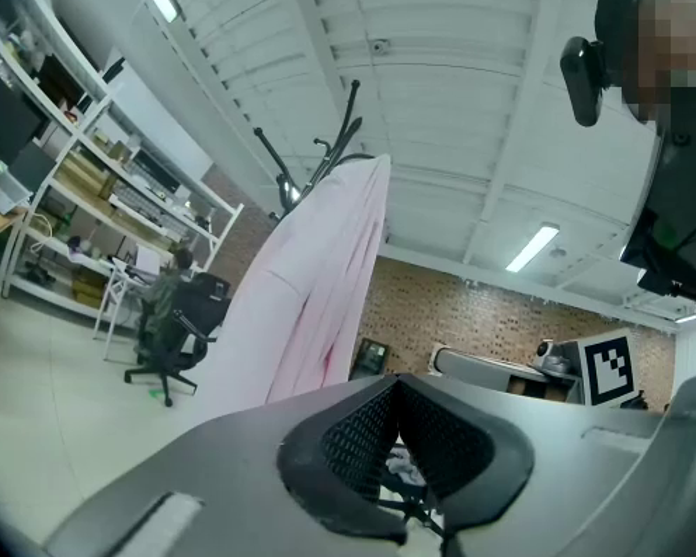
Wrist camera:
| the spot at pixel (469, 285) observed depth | 118.6 inches |
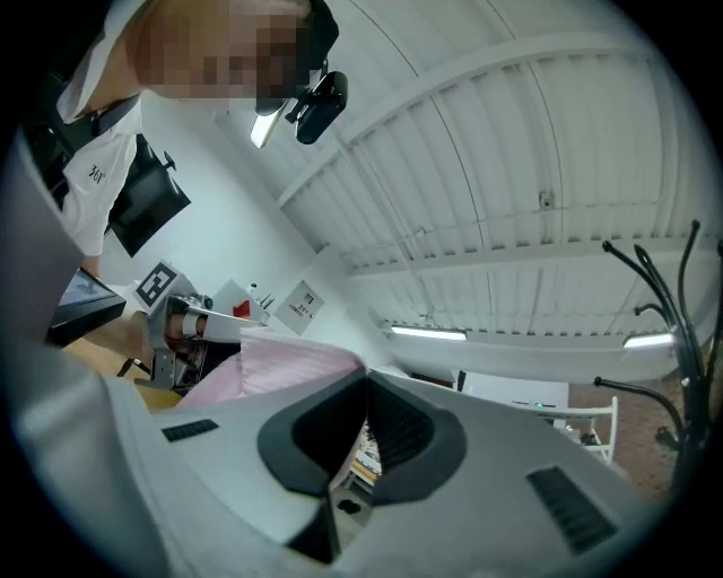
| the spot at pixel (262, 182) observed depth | 76.1 inches |
